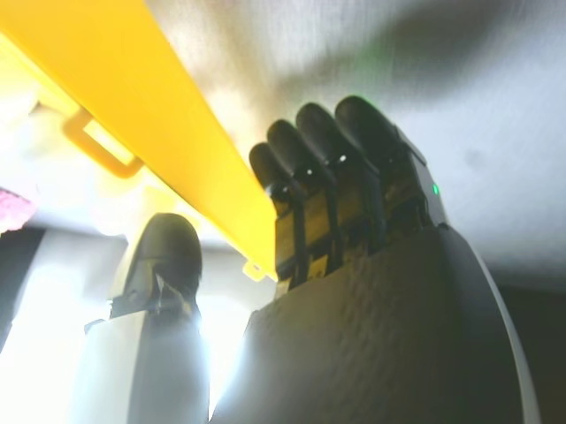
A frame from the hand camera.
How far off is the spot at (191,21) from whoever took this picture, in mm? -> Close to 116 millimetres.
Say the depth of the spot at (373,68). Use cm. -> Maybe 12.3 centimetres.
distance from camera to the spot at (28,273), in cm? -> Around 45.2 centimetres.
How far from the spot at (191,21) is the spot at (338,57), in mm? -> Straight line: 62 millimetres.
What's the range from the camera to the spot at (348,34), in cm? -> 11.2 centimetres from the camera.
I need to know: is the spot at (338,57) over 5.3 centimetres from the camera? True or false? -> True
